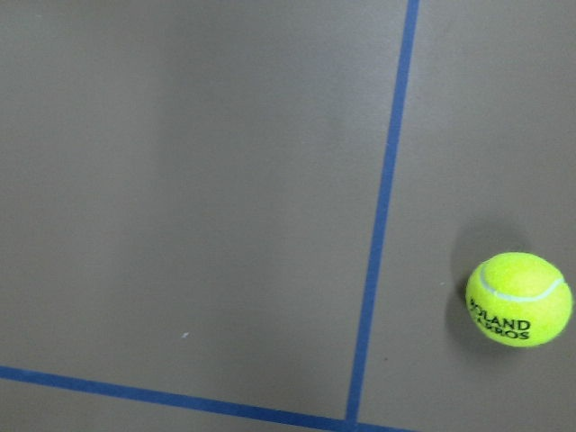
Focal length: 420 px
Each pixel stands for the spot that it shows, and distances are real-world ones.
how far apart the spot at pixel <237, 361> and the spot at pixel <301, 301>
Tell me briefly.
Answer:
3.0 inches
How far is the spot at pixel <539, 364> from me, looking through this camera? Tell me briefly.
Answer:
It's 13.6 inches away.
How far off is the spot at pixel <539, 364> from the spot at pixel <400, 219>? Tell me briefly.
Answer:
The distance is about 6.5 inches.
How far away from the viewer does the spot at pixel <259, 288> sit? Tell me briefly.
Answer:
Roughly 14.4 inches from the viewpoint.
